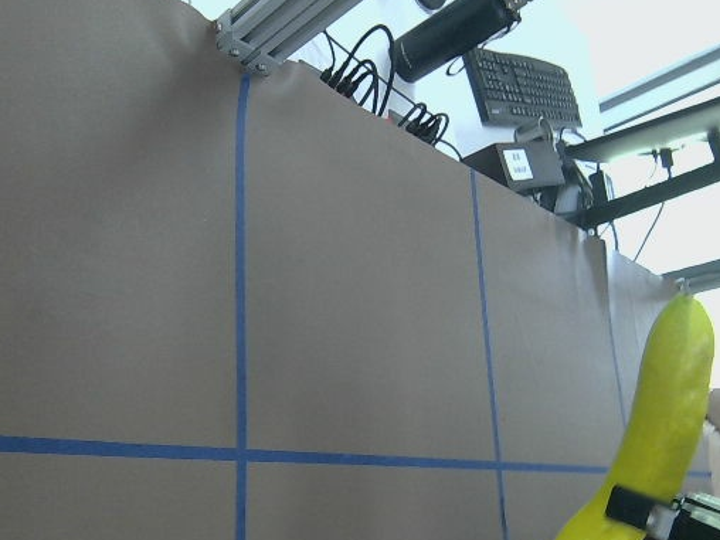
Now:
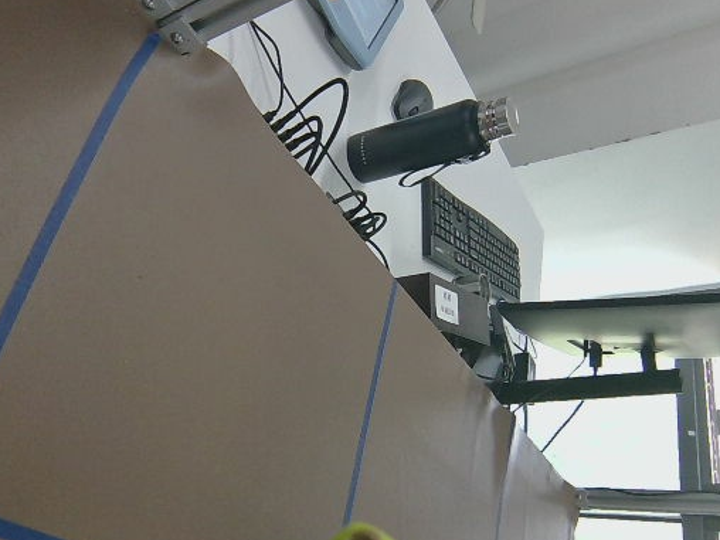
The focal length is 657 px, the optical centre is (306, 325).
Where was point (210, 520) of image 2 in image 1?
[400, 410]
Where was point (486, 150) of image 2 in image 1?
[517, 20]
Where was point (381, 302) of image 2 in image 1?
[466, 195]
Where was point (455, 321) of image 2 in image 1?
[529, 175]
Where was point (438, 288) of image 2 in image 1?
[506, 153]
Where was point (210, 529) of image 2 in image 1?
[402, 416]
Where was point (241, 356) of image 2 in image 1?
[381, 287]
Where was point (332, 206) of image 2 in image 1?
[405, 134]
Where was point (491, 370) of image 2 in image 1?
[571, 203]
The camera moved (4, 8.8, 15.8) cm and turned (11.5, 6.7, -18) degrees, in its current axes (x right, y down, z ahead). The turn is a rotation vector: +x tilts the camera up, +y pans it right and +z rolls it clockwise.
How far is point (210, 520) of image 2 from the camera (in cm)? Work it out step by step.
Match in image 1: (400, 410)
Lens distortion: small
Corrected for the turn = (400, 410) rotated by (-11.5, -6.7, 18) degrees = (273, 561)
Shift in x = 273 - 210 = 63 px
Pixels from centre = 273 - 306 = -33 px
Depth = (focal length · move right - pixels from centre · move ahead) / shift = (657 · 4 - (-33) · 15.8) / 63 = (2628 - (-521.4)) / 63 = 3149.4 / 63 = 50.0 cm
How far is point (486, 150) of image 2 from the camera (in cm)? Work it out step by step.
Match in image 1: (517, 20)
Lens distortion: small
Corrected for the turn = (517, 20) rotated by (-11.5, -6.7, 18) degrees = (482, 234)
Shift in y = 234 - 150 = 84 px
Pixels from centre = 234 - 325 = -91 px
Depth = (focal length · move down - pixels from centre · move ahead) / shift = (657 · 8.8 - (-91) · 15.8) / 84 = (5781.6 - (-1437.8)) / 84 = 7219.4 / 84 = 85.9 cm
